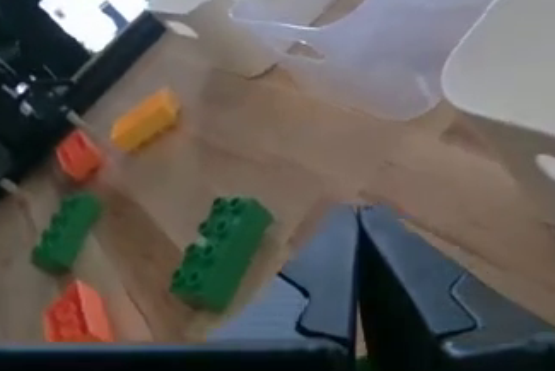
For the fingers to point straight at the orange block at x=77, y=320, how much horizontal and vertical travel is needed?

0.150 metres left, 0.171 metres down

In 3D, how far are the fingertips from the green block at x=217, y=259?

0.208 metres

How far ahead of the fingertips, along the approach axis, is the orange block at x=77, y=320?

0.179 metres

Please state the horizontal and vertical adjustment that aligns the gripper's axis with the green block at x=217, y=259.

0.058 metres left, 0.116 metres down

